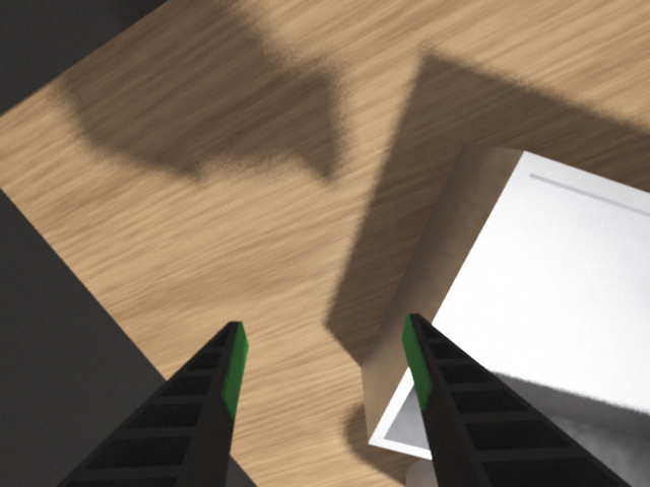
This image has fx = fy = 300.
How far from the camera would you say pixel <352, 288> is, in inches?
around 7.8 inches

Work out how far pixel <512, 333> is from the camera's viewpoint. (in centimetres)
around 20.2 centimetres

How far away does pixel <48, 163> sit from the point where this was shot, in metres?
around 0.175 metres

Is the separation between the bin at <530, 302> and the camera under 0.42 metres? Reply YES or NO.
YES

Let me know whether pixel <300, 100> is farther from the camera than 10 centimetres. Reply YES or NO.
YES

